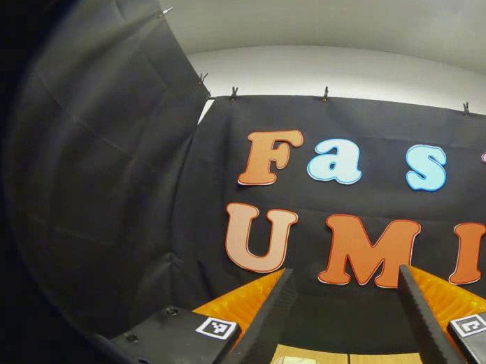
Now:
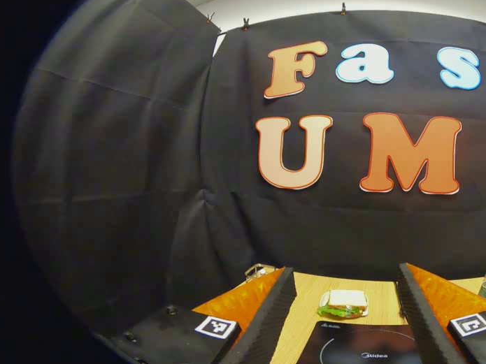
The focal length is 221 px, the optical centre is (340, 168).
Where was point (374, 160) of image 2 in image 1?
[333, 257]
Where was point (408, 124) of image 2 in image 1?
[369, 226]
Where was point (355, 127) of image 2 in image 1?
[318, 226]
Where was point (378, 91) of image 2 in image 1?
[344, 192]
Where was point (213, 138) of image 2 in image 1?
[186, 210]
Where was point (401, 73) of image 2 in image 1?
[368, 173]
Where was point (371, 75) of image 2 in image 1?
[340, 175]
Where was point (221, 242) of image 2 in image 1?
[183, 304]
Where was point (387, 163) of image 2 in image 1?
[345, 261]
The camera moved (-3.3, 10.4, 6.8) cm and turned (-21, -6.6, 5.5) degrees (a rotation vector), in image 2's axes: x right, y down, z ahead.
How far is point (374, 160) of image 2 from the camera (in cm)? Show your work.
In image 1: (333, 257)
Lens distortion: too large to triangulate
Estimated depth ≈ 75.1 cm
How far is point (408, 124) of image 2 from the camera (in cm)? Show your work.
In image 1: (369, 226)
Lens distortion: too large to triangulate
Estimated depth ≈ 74.3 cm
